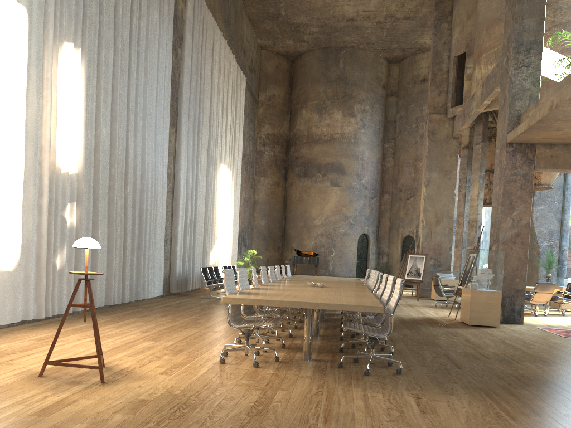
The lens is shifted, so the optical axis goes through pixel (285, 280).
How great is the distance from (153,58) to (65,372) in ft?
28.7

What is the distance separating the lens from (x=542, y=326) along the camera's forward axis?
33.8 ft

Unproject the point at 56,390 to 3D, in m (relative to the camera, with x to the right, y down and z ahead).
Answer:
(-1.89, 0.91, 4.04)

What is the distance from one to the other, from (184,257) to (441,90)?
35.6ft

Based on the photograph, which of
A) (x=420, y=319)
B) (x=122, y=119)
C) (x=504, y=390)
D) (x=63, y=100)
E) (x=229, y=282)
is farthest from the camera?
(x=420, y=319)

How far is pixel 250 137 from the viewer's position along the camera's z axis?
23203mm

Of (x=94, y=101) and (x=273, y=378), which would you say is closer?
(x=273, y=378)

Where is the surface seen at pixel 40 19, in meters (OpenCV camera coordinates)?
(-3.53, -3.76, 7.08)

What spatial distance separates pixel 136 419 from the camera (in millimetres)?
3433

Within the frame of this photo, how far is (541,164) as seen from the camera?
33.9 feet

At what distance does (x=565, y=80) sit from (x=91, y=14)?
814 centimetres

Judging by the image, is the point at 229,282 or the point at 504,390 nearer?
the point at 504,390

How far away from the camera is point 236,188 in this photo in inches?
789

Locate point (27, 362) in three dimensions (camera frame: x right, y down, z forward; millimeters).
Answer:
(-2614, 833, 4955)

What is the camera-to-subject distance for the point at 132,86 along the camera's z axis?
10.2 metres

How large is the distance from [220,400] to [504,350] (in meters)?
4.86

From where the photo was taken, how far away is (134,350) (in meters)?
5.83

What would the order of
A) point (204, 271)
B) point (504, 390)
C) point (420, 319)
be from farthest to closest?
point (204, 271) → point (420, 319) → point (504, 390)

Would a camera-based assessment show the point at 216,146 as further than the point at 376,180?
No

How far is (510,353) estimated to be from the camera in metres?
6.86

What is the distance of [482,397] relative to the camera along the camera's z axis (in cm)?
447

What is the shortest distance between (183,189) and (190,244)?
1.69 m

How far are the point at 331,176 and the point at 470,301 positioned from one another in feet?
50.8
